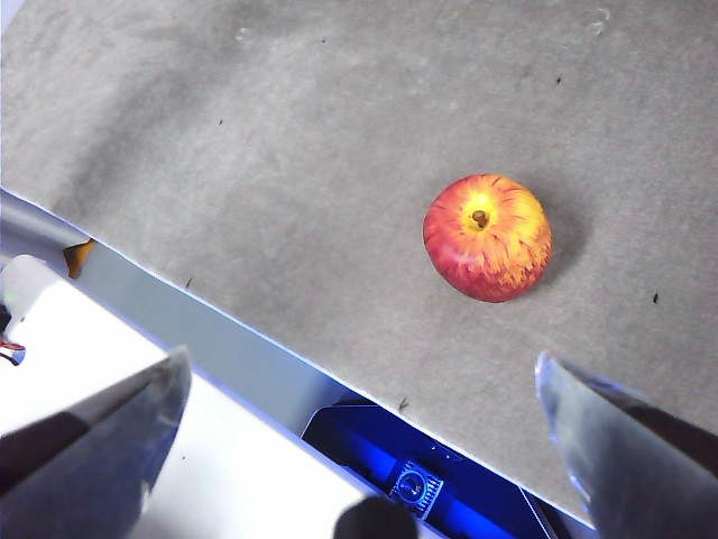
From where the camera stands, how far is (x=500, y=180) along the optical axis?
0.28 metres

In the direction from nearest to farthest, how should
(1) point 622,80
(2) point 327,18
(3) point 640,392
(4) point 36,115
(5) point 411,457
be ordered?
1. (3) point 640,392
2. (1) point 622,80
3. (2) point 327,18
4. (4) point 36,115
5. (5) point 411,457

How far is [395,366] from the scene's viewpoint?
339mm

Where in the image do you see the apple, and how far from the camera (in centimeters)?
(488, 236), 27.3 centimeters

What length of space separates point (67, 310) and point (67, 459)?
1.515 feet

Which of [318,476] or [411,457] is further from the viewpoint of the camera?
[411,457]

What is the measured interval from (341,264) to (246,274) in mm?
86

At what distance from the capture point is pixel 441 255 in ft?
0.93

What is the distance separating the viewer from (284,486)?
337 mm

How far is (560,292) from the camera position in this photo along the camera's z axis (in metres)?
0.31

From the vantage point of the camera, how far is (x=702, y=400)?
26.6 centimetres

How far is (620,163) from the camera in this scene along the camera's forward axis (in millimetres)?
322

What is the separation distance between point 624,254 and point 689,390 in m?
0.08

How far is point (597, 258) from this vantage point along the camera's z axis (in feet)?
1.01

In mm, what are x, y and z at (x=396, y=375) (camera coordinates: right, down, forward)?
(19, 72, 337)

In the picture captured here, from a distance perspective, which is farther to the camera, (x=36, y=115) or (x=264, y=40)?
(x=36, y=115)

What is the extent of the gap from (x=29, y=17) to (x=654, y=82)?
2.646ft

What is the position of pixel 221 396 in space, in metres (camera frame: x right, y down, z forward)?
(-0.110, 0.097, 0.381)
